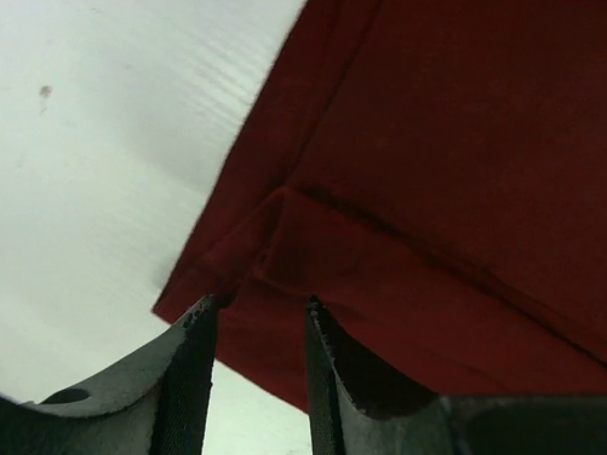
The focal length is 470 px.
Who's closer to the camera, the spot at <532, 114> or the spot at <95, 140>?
spot at <532, 114>
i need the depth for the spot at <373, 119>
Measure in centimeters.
15.7
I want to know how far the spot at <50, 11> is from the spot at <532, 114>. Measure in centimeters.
16.2
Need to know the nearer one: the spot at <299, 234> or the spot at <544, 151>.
spot at <544, 151>
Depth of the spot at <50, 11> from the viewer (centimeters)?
16.0
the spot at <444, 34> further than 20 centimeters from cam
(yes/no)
No.
